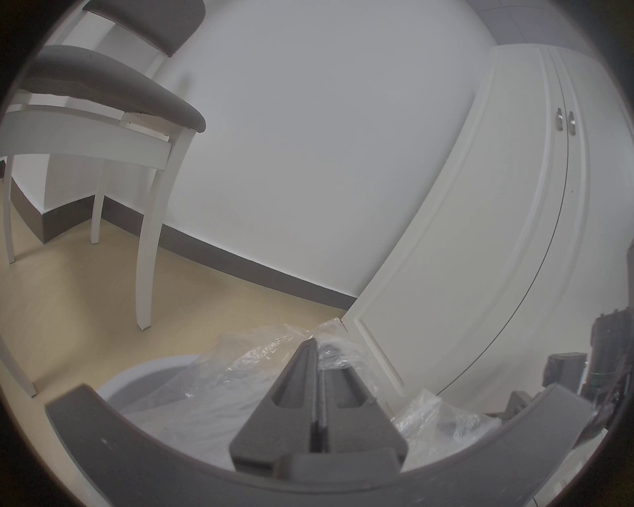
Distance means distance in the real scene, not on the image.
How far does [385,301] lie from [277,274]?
443mm

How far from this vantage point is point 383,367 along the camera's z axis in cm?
40.3

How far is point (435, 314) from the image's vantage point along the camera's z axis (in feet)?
1.175

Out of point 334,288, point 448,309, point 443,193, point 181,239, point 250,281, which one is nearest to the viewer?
point 448,309

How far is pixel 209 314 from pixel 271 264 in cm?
32.1

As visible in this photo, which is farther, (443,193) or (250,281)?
(250,281)

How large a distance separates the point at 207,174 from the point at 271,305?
0.516m

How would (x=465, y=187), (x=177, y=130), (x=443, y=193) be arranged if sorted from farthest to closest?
1. (x=443, y=193)
2. (x=465, y=187)
3. (x=177, y=130)

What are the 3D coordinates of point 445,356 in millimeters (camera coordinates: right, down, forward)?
(292, 232, 293)

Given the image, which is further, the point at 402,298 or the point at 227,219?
the point at 227,219

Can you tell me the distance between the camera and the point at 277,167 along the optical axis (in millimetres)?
533

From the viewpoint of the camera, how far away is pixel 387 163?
2.070 ft

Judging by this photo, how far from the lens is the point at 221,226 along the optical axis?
0.564m

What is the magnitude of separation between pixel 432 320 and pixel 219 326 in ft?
1.826

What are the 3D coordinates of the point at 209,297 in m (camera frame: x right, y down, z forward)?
(-0.336, 0.136, 0.477)

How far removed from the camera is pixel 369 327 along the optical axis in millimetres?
506

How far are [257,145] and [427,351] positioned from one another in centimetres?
76.1

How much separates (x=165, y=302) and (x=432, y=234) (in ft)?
2.536

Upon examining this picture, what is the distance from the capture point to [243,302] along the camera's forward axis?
1.806 ft

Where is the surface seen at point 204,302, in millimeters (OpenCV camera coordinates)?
(-334, 144, 448)

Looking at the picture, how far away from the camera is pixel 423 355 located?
33.6 centimetres

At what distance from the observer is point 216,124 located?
41.2 cm

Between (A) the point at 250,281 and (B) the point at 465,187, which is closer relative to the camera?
(B) the point at 465,187
